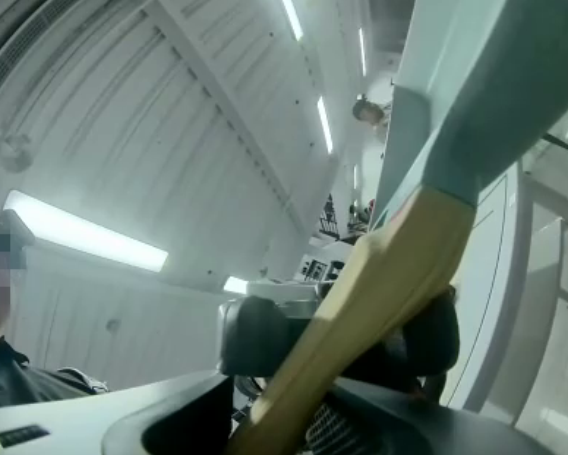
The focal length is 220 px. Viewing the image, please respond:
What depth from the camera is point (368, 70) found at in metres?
4.836

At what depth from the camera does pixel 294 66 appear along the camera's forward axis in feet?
10.302

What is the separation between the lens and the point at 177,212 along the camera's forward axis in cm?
211.6

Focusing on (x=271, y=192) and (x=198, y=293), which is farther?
(x=271, y=192)

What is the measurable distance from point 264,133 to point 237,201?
39.51 inches

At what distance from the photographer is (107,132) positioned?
4.318 feet

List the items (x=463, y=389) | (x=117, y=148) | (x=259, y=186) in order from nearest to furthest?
(x=463, y=389) < (x=117, y=148) < (x=259, y=186)

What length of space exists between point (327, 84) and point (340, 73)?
2.278ft

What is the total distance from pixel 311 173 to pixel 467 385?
15.308ft

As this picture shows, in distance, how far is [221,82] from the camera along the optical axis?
1897mm

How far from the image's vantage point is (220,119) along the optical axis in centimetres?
227.6

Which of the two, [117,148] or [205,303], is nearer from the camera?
[117,148]

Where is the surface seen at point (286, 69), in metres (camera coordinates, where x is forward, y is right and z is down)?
(2.980, 0.047, -2.331)

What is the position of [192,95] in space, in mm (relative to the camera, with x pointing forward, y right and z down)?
(1882, -835, -1264)

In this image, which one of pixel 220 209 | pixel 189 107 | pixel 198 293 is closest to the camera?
pixel 189 107

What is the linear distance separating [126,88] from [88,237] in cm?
113.8

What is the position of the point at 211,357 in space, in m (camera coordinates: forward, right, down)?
(3.293, -1.274, 2.250)

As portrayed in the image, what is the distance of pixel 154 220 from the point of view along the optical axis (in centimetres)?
188.2

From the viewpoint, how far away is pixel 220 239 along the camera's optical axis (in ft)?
9.210

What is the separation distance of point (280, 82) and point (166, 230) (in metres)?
2.555

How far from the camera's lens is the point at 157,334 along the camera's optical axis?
2144 mm

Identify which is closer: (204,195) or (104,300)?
(104,300)

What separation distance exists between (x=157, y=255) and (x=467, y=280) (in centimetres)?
186.6
